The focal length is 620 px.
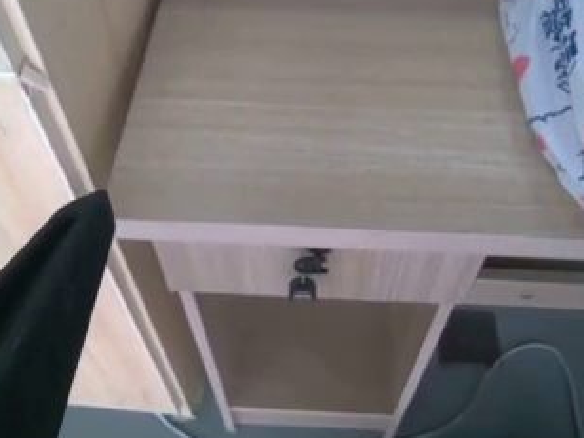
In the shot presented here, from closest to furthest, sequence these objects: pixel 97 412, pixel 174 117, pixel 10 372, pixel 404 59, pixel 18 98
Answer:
1. pixel 10 372
2. pixel 18 98
3. pixel 174 117
4. pixel 404 59
5. pixel 97 412

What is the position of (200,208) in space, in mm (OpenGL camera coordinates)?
(-71, 8, -480)

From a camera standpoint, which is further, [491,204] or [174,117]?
[174,117]

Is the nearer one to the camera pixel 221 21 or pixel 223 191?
pixel 223 191

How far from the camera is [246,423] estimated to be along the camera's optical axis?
105.2 cm

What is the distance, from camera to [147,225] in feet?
1.571

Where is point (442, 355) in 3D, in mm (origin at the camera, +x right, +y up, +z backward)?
(266, -245, -1135)

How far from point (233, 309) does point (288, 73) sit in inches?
22.49

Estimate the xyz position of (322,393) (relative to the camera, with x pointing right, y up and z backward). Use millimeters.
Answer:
(43, -270, -977)

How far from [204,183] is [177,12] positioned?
0.215 meters

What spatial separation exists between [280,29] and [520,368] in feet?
2.606

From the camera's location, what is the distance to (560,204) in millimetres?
489

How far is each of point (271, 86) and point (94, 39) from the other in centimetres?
15.0

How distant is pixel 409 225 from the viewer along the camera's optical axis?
1.552 ft

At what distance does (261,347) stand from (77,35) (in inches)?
25.48

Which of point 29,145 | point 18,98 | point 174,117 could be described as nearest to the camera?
point 18,98

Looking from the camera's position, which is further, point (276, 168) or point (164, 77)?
point (164, 77)

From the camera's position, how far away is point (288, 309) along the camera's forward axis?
1065mm

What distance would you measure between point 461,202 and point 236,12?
0.293 metres

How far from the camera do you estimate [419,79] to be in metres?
0.566

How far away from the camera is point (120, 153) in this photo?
51.4 cm

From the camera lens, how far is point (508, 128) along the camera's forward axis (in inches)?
21.00

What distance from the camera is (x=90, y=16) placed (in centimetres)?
49.9
